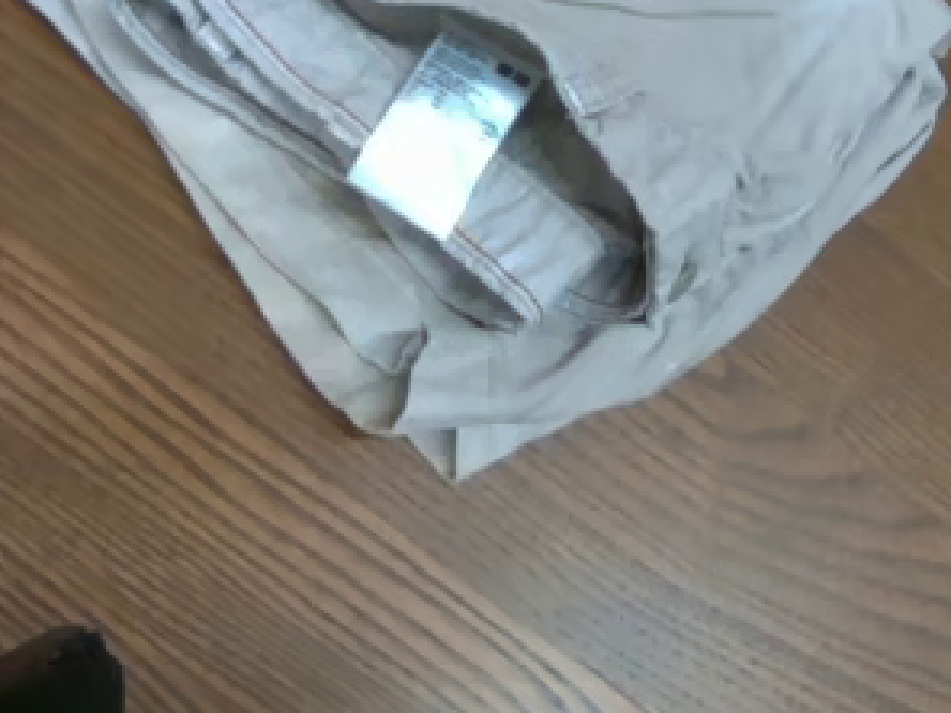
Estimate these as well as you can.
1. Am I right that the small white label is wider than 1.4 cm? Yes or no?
yes
